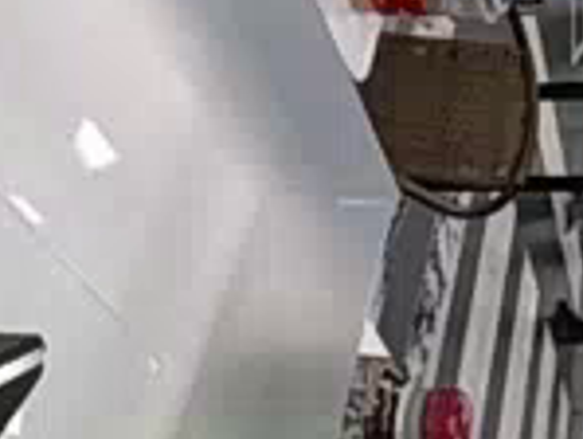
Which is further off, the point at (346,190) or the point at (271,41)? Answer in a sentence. Of the point at (346,190) and the point at (271,41), the more remote from the camera is the point at (346,190).
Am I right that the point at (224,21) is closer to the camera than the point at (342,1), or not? yes
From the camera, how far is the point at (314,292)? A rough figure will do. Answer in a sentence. Along the camera's viewing axis, the point at (314,292) is 0.47 meters out.
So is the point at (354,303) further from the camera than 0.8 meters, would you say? no
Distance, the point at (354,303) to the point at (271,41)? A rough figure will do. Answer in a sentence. A string stretched from the point at (354,303) to the point at (271,41) would measure 0.15 meters.
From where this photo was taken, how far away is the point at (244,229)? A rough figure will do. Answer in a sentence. From the lens, the point at (244,229) is about 0.49 meters away.
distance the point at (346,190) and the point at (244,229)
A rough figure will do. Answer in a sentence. Going straight from the point at (346,190) to the point at (244,229) covers 0.06 meters.
